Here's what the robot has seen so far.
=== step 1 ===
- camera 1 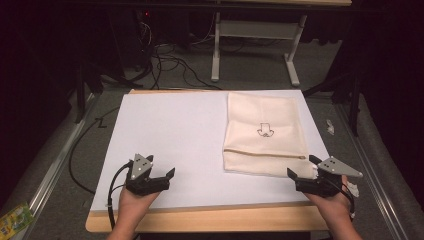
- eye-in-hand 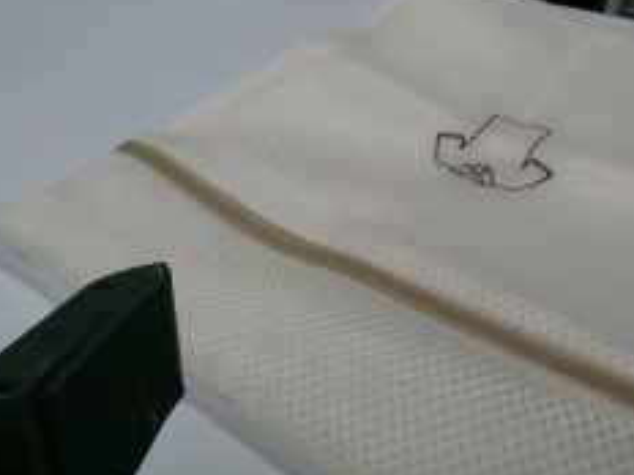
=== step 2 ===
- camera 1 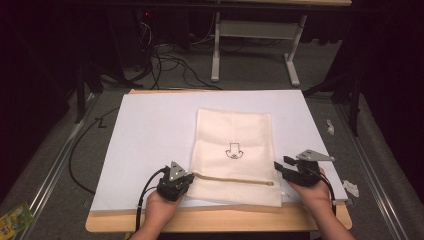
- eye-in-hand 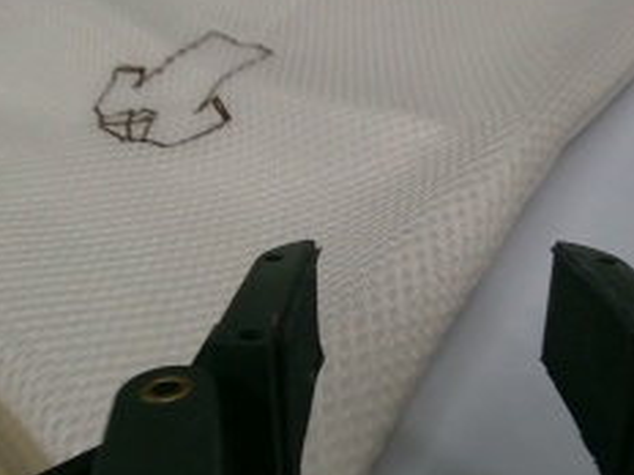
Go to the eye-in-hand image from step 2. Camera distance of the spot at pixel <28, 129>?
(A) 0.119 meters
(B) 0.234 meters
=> B
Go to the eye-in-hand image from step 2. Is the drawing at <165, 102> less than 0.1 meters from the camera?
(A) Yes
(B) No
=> B
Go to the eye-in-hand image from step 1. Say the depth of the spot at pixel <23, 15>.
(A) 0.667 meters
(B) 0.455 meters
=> B
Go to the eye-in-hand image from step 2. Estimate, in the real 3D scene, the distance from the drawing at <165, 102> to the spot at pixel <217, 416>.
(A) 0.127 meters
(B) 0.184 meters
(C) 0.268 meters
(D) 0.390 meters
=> B
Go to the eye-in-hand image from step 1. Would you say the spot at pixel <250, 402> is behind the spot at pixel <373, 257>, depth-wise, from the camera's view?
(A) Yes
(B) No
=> B
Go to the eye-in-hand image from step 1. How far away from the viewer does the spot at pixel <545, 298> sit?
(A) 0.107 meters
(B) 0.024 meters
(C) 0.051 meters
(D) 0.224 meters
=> D
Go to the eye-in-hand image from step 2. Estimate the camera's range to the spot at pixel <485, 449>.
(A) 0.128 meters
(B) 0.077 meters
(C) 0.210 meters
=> A
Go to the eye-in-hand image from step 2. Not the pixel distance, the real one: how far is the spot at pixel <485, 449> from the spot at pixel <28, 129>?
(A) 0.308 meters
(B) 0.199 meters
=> B
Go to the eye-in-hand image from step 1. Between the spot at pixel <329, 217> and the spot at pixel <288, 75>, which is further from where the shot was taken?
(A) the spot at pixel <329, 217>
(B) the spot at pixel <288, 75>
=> B
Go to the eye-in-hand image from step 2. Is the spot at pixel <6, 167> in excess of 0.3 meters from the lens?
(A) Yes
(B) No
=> B
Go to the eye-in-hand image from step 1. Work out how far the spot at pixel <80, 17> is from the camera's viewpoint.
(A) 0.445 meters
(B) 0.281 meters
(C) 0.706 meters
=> A
